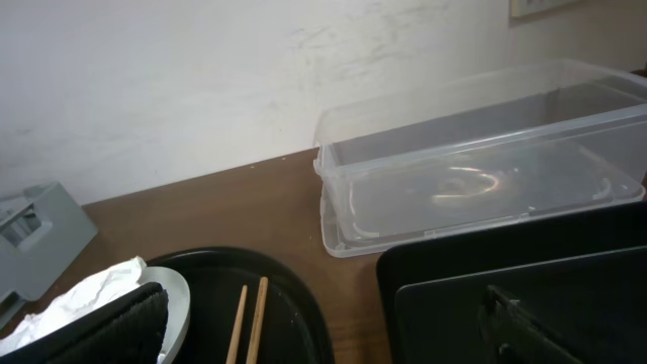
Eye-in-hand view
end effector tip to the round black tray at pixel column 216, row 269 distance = 0.318 m
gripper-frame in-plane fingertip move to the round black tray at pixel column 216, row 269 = 0.122 m to the left; 0.181 m down
